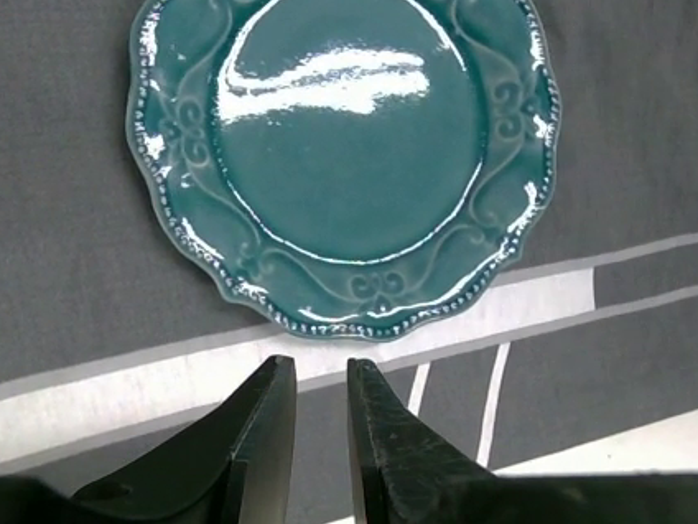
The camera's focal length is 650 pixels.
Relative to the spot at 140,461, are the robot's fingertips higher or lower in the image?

The robot's fingertips are higher in the image.

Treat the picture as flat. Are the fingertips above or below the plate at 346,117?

The fingertips appear below the plate at 346,117 in the picture.

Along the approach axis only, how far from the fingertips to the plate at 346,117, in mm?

Something like 177 mm.

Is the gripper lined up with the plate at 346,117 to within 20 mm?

no

